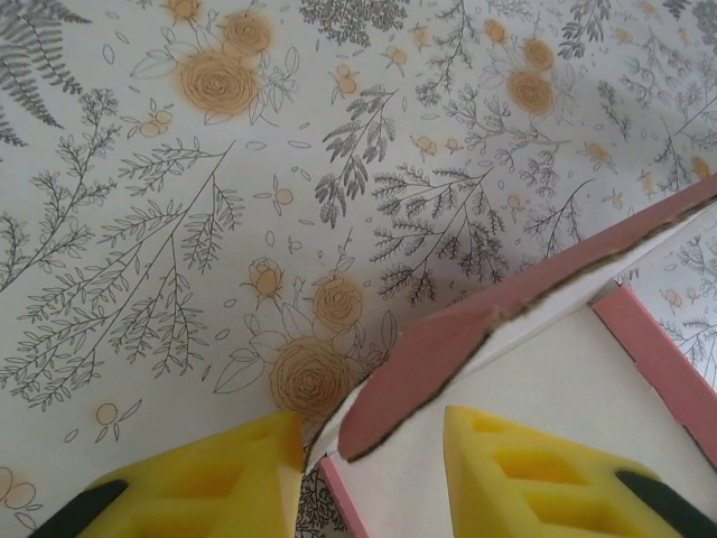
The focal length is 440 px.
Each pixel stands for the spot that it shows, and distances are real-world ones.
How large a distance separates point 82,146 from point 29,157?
2.3 cm

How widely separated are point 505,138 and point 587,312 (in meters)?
0.13

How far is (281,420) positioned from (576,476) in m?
0.05

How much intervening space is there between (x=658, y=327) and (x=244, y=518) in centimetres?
26.3

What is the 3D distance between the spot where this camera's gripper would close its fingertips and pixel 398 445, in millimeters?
131

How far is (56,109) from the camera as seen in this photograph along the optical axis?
0.22 meters

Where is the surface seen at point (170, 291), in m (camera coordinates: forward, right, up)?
(0.207, -0.091, -0.011)

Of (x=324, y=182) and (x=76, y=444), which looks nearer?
(x=76, y=444)

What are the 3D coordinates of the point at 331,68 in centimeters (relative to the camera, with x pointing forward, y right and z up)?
(27.4, -2.0, 12.6)

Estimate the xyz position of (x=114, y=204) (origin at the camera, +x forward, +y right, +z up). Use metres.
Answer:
(0.211, -0.121, 0.032)

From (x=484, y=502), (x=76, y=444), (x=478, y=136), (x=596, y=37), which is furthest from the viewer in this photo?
(x=596, y=37)

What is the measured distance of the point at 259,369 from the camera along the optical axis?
0.683 ft

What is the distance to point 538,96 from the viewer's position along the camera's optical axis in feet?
1.05

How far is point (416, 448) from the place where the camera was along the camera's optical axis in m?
0.21

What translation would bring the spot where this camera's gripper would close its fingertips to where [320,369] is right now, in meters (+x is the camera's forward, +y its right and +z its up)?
(0.123, -0.022, -0.015)

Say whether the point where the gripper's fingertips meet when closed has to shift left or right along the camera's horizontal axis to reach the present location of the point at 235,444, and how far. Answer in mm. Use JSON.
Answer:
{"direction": "left", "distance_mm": 24}

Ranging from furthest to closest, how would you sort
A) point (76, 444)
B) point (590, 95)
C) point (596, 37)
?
point (596, 37) > point (590, 95) > point (76, 444)

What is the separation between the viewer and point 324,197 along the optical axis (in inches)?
9.65

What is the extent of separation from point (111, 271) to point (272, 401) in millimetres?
97

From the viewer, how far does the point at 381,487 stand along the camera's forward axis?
0.20m

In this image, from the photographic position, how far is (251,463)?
0.228 feet

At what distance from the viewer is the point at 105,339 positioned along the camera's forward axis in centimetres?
19.3

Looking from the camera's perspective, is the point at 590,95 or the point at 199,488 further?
the point at 590,95

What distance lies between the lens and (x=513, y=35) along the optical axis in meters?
0.33

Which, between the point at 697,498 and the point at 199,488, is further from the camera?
the point at 697,498

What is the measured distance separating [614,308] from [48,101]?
1.082 ft

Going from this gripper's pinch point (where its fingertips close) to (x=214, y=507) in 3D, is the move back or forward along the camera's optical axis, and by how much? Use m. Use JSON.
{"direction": "back", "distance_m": 0.035}
